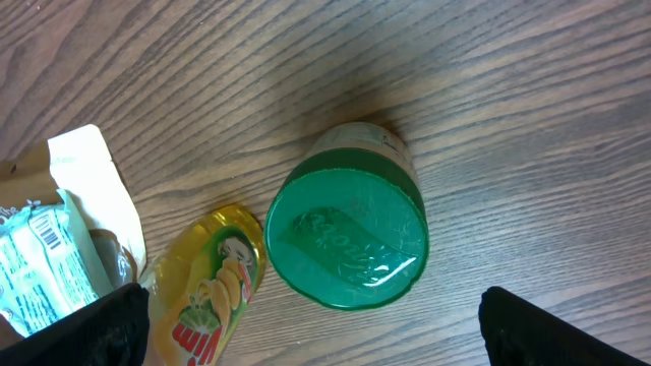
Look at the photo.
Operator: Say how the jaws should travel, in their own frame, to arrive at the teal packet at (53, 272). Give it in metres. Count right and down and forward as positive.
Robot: (-0.186, 0.080, 0.106)
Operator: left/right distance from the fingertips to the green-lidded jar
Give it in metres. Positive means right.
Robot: 0.010
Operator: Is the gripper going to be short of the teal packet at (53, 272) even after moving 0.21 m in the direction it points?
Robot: No
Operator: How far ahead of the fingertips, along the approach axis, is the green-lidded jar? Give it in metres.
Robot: 0.037
